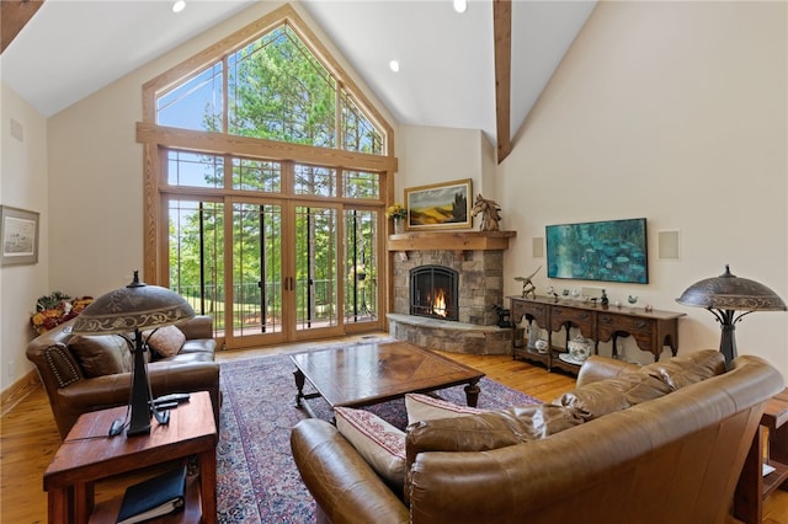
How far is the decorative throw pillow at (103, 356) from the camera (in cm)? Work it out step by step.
Endpoints: (72, 354), (130, 353)
Real span ≈ 36.9 cm
Span in pixels = √((130 - 72)² + (354 - 353)²) = 58 px
Focal length ≈ 360 px
Depth = focal length · real span / span in pixels = 360 · 36.9 / 58 = 229.0 cm
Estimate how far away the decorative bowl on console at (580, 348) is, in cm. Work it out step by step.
Endpoints: (580, 334), (580, 361)
Real span ≈ 30.0 cm
Span in pixels = 361 - 334 = 27 px
Depth = focal length · real span / span in pixels = 360 · 30.0 / 27 = 400.0 cm
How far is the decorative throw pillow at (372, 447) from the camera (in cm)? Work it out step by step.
Endpoints: (334, 409), (403, 484)
Real span ≈ 38.2 cm
Span in pixels = √((403 - 334)² + (484 - 409)²) = 102 px
Depth = focal length · real span / span in pixels = 360 · 38.2 / 102 = 134.8 cm
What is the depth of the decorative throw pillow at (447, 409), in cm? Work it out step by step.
Endpoints: (407, 424), (490, 410)
Real span ≈ 33.1 cm
Span in pixels = √((490 - 407)² + (424 - 410)²) = 84 px
Depth = focal length · real span / span in pixels = 360 · 33.1 / 84 = 141.9 cm
